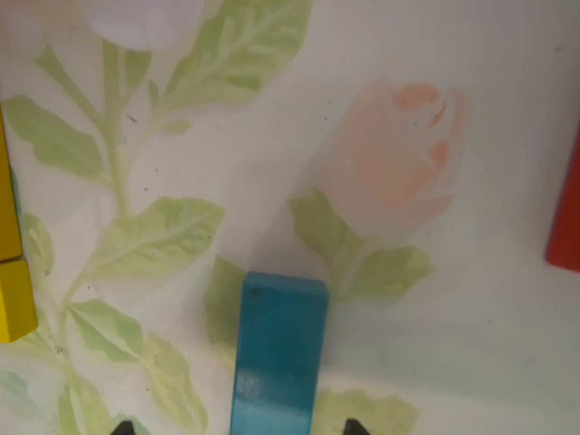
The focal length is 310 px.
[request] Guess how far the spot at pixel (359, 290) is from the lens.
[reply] approximately 11.7 cm
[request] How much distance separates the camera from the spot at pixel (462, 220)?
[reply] approximately 11.4 cm
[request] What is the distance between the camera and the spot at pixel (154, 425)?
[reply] approximately 12.4 cm
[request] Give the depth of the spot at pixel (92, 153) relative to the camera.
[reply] approximately 11.1 cm
